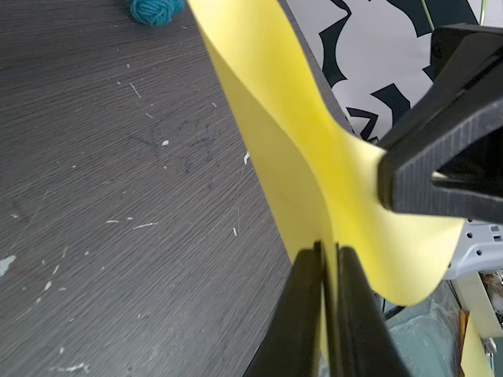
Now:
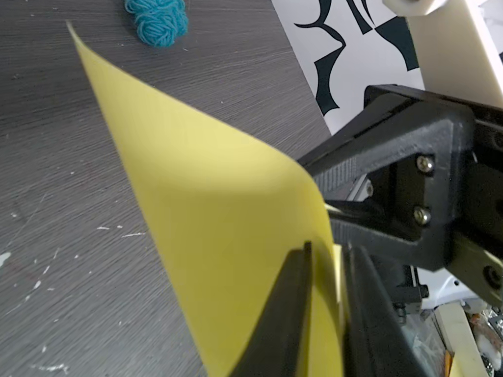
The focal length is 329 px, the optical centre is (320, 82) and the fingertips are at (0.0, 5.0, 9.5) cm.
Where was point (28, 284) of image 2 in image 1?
[38, 286]
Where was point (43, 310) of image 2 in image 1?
[57, 311]
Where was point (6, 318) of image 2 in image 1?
[17, 323]
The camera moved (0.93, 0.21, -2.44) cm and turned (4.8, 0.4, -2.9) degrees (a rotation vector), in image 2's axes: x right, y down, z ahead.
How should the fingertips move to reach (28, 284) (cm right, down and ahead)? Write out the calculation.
In image 1: (38, 286)
Lens distortion: small
With the camera's turn undone = (38, 286) rotated by (-4.8, -0.4, 2.9) degrees = (6, 312)
Disparity in y = 312 - 284 = 28 px
Pixels from centre = 312 - 82 = 230 px
Depth = (focal length * move down - pixels from centre * move ahead) / disparity = (329 * 0.21 - 230 * (-2.44)) / 28 = (69.09 - (-561.2)) / 28 = 630.29 / 28 = 22.5 cm
Right of the camera: about -20.0 cm
Down from the camera: about 13.0 cm
From the fingertips = (right, down, depth) - fingertips = (-20.0, 13.0, 22.5) - (0.0, 5.0, 9.5) = (-20.0, 8.0, 13.0) cm
Between the fingers? no
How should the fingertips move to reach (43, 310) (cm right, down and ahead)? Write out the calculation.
In image 1: (57, 311)
Lens distortion: small
With the camera's turn undone = (57, 311) rotated by (-4.8, -0.4, 2.9) degrees = (23, 341)
Disparity in y = 341 - 310 = 31 px
Pixels from centre = 341 - 82 = 259 px
Depth = (focal length * move down - pixels from centre * move ahead) / disparity = (329 * 0.21 - 259 * (-2.44)) / 31 = (69.09 - (-631.96)) / 31 = 701.05 / 31 = 22.6 cm
Right of the camera: about -19.1 cm
Down from the camera: about 14.7 cm
From the fingertips = (right, down, depth) - fingertips = (-19.1, 14.7, 22.6) - (0.0, 5.0, 9.5) = (-19.1, 9.7, 13.1) cm
Between the fingers? no
